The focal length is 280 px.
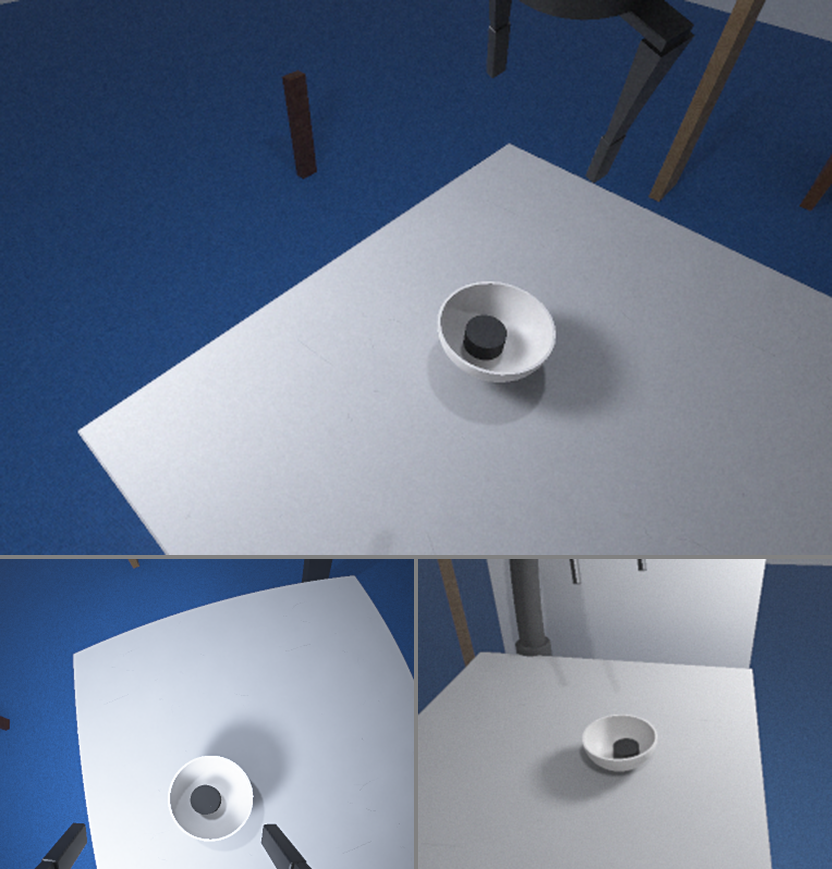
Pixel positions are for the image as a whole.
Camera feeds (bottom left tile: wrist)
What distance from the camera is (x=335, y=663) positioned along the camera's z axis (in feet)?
1.566

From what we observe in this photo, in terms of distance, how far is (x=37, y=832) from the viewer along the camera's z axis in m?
1.407

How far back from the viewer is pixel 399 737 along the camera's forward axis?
0.418m

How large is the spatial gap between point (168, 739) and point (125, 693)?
5.21 inches

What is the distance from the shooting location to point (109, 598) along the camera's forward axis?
1.875 m

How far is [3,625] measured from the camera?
82.34 inches

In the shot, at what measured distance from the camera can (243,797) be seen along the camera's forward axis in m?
0.414

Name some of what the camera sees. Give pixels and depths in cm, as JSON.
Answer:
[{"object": "bowl", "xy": [228, 788], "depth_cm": 43.5}, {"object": "cap", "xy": [205, 800], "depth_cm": 41.2}]

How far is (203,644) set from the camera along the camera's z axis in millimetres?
530

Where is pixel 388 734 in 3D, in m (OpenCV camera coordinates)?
(0.324, 0.025, 0.423)

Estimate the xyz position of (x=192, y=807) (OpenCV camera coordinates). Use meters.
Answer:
(-0.022, 0.151, 0.432)

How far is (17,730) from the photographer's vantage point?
5.477 ft

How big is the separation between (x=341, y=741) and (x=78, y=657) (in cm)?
56.2
